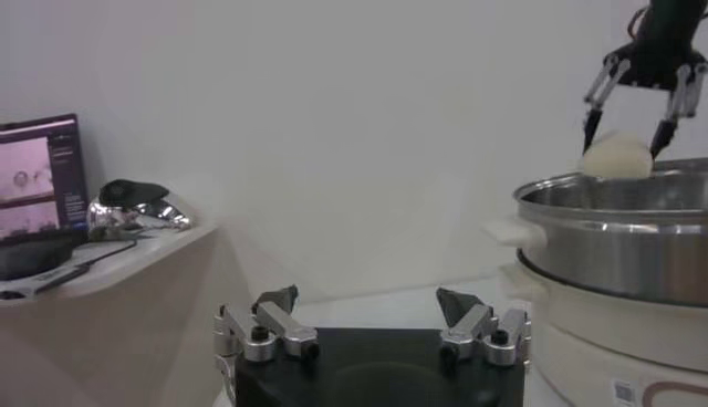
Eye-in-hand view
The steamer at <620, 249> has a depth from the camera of twenty-nine centimetres.
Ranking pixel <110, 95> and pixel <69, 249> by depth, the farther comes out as pixel <110, 95>.
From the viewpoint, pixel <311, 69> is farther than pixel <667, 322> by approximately forty-one centimetres.
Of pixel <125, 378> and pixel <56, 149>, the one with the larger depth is pixel <125, 378>.
